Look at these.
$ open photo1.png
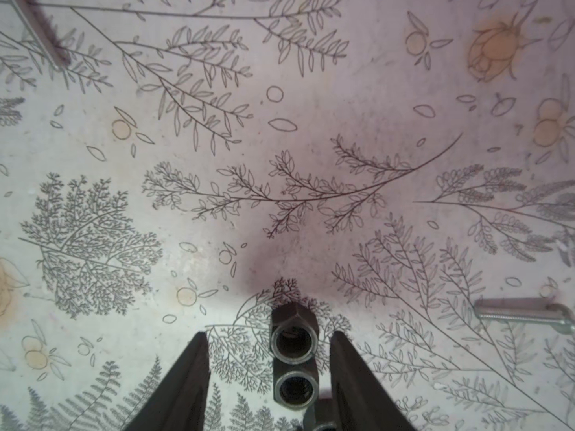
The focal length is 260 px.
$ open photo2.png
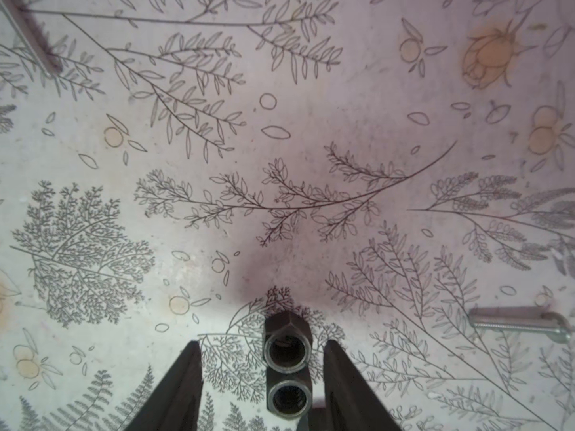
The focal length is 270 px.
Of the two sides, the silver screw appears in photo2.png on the right.
